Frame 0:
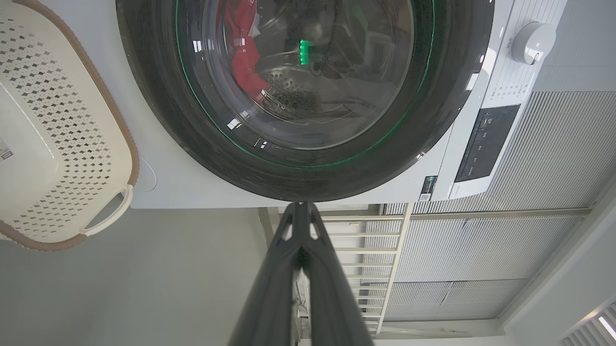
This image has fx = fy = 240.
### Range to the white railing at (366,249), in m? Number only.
1.673

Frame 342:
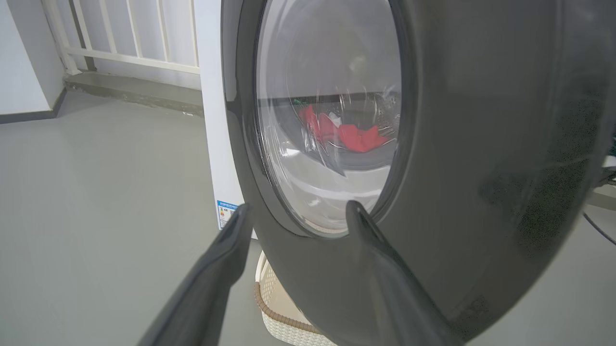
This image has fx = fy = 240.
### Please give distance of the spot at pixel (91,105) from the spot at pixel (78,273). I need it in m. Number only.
0.970

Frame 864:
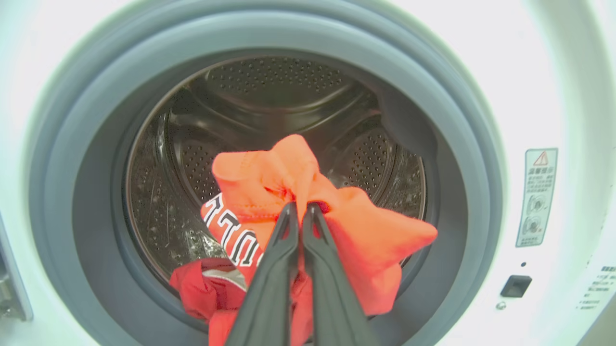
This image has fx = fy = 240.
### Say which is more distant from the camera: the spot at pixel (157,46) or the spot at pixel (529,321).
spot at pixel (529,321)

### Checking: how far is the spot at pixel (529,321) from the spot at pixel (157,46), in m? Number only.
0.336

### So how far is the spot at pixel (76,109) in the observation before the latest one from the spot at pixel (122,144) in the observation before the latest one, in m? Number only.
0.438

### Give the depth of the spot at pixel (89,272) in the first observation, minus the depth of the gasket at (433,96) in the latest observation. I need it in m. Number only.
0.301

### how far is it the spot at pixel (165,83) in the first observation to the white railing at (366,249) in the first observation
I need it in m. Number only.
1.648

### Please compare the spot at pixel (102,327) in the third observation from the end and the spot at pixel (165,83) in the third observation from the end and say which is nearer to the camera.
spot at pixel (165,83) in the third observation from the end

